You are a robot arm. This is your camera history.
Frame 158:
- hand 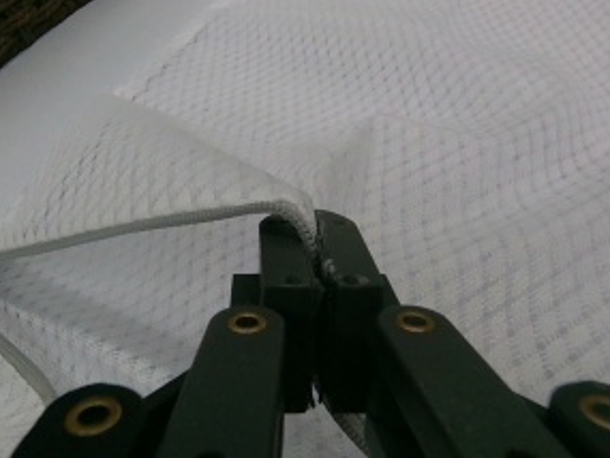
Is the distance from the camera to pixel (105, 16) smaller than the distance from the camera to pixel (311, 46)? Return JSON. {"value": false}
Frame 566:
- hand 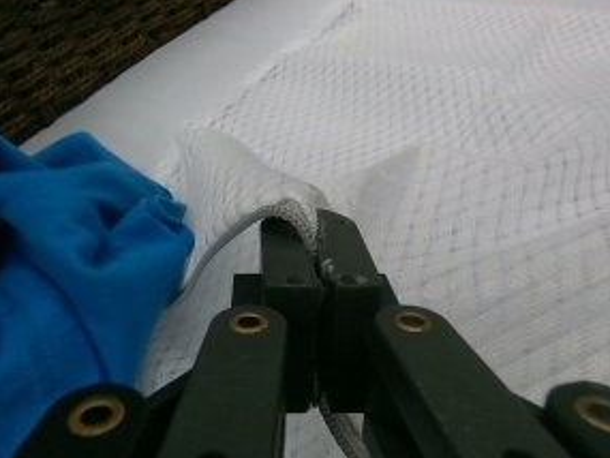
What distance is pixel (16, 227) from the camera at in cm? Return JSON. {"value_cm": 13.8}
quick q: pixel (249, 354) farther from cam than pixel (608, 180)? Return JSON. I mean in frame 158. {"value": false}
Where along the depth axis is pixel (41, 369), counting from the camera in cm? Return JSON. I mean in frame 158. {"value_cm": 13.9}
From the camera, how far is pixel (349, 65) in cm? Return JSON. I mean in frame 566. {"value_cm": 28.1}
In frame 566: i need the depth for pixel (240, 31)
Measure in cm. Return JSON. {"value_cm": 33.1}
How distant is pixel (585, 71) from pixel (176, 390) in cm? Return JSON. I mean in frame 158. {"value_cm": 23.0}
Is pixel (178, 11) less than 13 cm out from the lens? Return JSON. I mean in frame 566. {"value": false}
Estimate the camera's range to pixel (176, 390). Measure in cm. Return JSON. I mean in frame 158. {"value_cm": 6.7}
